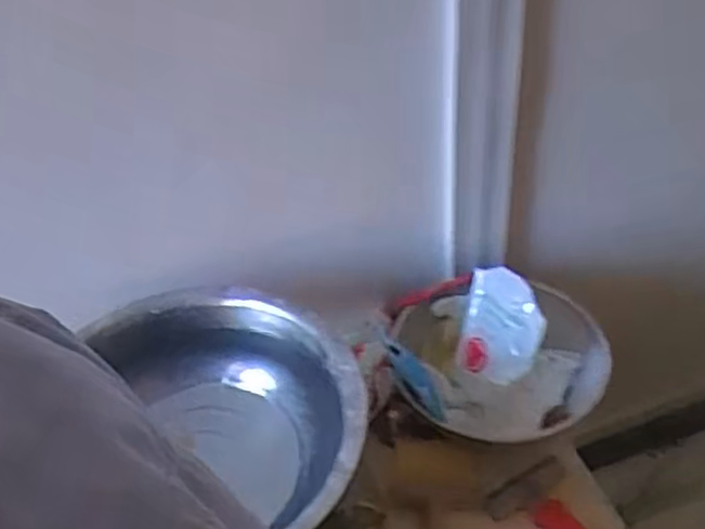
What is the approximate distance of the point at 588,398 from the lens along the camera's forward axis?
0.91 meters

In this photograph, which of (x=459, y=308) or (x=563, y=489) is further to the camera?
(x=459, y=308)

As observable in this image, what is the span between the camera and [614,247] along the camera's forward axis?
1181 millimetres

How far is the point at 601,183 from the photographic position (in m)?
1.06

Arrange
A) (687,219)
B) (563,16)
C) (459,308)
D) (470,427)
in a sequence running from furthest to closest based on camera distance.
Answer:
(687,219)
(459,308)
(470,427)
(563,16)

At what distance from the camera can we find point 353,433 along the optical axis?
0.69m

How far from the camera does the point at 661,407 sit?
1.45m

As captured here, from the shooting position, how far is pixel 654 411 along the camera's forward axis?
1446 mm

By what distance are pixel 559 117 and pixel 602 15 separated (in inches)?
7.91

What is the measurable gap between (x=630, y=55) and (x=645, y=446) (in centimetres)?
85.6

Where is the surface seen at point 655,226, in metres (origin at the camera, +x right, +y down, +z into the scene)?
(0.446, -0.055, 1.152)

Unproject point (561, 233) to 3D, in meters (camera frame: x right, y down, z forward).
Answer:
(0.307, -0.046, 1.152)

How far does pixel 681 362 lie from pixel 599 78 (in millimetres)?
777

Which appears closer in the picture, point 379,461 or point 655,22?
point 655,22

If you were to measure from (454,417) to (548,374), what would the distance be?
154mm

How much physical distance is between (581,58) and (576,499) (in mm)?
475

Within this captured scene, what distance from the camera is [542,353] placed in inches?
37.79

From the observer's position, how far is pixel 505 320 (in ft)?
2.87

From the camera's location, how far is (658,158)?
1.01m

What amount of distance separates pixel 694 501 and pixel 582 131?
80.9 centimetres

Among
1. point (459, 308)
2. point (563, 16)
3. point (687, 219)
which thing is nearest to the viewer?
point (563, 16)

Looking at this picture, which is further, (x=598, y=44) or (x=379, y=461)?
(x=379, y=461)

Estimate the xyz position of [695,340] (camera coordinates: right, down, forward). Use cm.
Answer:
(62.6, 13.8, 142.9)
